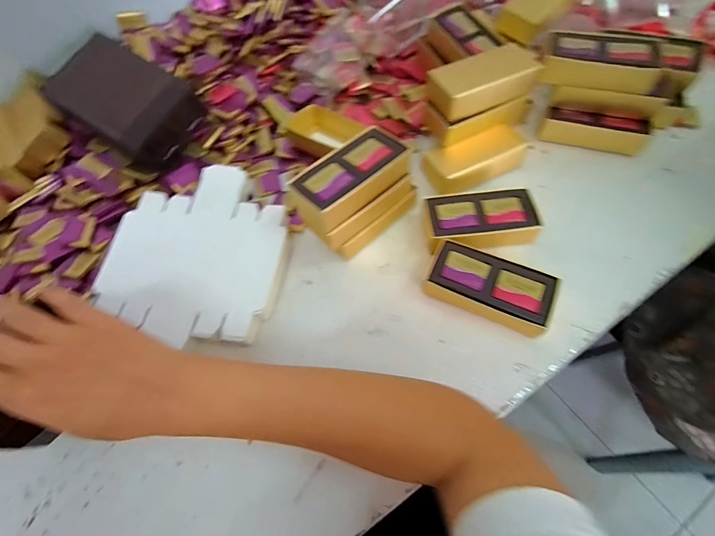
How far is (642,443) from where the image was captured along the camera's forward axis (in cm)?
77.0

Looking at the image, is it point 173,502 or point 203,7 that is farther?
point 203,7

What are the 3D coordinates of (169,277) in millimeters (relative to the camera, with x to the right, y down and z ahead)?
(-204, 11, 360)

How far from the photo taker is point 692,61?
0.387 metres

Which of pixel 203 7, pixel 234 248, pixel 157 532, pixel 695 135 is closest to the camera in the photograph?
pixel 157 532

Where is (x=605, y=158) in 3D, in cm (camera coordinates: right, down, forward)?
(31.0, -13.7, 41.6)

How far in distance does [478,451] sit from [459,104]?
332 millimetres

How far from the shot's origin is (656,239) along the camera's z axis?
352 millimetres

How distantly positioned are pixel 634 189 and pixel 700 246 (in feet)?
0.295

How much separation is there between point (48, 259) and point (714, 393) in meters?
0.905

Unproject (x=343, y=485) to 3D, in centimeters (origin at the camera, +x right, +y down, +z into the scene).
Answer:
(-1.2, 18.2, 27.7)

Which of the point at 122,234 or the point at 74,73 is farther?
the point at 74,73

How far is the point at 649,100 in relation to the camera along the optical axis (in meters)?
0.375

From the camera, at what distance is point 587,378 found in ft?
2.875

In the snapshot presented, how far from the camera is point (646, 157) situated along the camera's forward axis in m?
0.408

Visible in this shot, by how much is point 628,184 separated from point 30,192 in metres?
0.760

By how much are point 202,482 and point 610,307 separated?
409mm

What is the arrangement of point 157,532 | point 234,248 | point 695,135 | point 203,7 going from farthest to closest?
point 203,7 → point 695,135 → point 234,248 → point 157,532

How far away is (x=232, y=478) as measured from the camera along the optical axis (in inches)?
11.28

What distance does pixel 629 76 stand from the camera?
368 millimetres

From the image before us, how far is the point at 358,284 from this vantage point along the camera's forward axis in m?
0.365

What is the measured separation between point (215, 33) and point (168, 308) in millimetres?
414
